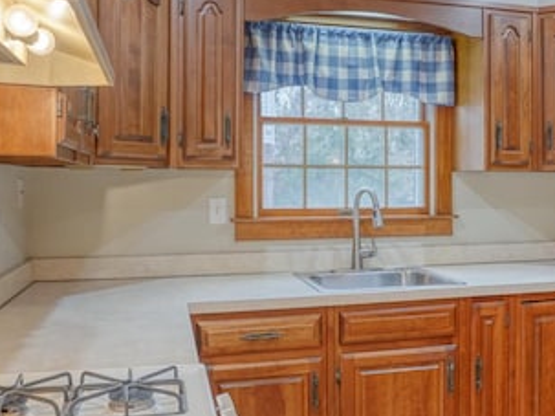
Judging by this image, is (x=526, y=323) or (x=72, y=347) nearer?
(x=72, y=347)

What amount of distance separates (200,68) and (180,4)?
0.27 meters

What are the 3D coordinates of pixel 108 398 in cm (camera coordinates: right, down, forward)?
(-31, 36, 133)

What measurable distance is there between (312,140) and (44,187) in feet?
3.86

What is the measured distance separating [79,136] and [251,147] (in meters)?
1.25

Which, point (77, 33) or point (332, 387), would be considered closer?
point (77, 33)

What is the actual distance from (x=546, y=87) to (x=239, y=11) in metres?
1.44

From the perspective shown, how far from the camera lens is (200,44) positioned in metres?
2.72

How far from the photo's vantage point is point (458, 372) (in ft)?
8.46

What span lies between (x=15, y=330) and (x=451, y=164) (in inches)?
82.1

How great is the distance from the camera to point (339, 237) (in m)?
3.12

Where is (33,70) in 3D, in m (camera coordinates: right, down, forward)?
(-0.50, -0.29, 1.46)

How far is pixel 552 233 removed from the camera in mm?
3280

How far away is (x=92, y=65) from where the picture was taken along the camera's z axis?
1.37 m

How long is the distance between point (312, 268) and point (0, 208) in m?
1.30

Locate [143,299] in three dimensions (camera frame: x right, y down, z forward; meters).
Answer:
(-0.46, 0.32, 2.44)

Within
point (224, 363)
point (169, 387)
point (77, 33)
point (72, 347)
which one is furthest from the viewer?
point (224, 363)

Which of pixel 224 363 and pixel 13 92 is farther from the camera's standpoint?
pixel 224 363

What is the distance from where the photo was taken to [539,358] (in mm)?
2601

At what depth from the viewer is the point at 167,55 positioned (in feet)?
8.79

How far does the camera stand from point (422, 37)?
3093 mm

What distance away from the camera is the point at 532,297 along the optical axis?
2.59 meters

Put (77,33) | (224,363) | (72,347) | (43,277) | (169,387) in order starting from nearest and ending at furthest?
(77,33) → (169,387) → (72,347) → (224,363) → (43,277)
